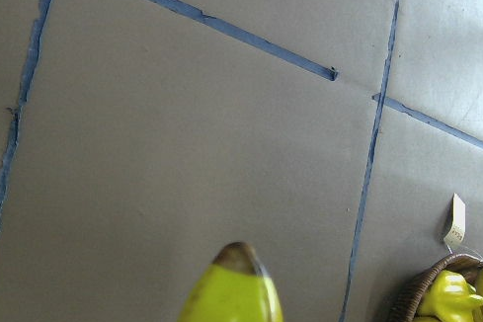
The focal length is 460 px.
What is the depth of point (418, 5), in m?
0.560
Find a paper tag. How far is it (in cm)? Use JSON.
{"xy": [454, 236], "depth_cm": 63.4}
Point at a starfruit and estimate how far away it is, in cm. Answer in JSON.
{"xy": [449, 300], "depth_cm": 52.7}
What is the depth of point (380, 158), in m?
0.534
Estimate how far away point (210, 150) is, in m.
0.389
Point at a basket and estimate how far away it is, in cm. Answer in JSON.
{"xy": [401, 314], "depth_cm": 52.6}
